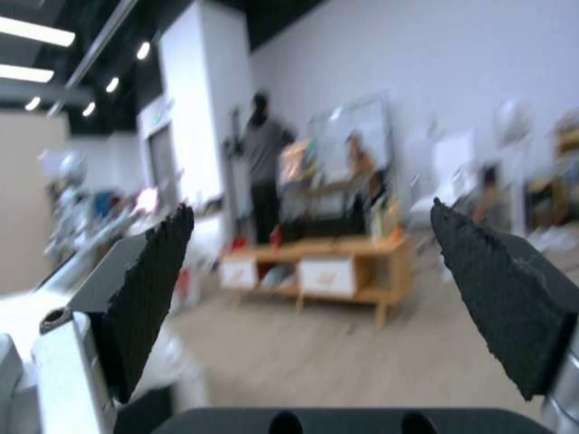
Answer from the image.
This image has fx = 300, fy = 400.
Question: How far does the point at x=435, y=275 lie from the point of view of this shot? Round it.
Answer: Around 2.43 m.

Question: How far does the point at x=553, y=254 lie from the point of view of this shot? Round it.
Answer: Around 2.27 m.

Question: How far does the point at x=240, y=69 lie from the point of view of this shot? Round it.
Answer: Around 4.85 m.

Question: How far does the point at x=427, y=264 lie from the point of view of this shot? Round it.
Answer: Around 2.70 m.

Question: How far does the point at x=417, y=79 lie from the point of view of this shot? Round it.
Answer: Around 4.10 m.

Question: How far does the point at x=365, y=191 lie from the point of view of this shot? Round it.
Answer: Around 3.39 m.

